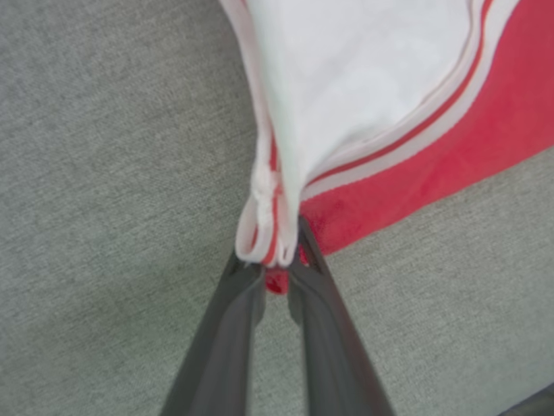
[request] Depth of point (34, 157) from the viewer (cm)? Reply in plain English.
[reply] Close to 9.7 cm.
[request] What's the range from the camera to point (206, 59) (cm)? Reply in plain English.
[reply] Roughly 10.1 cm.
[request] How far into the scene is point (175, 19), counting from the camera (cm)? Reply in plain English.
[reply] I'd say 9.7 cm.
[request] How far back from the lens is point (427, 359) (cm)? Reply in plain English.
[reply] Roughly 13.3 cm from the viewpoint.
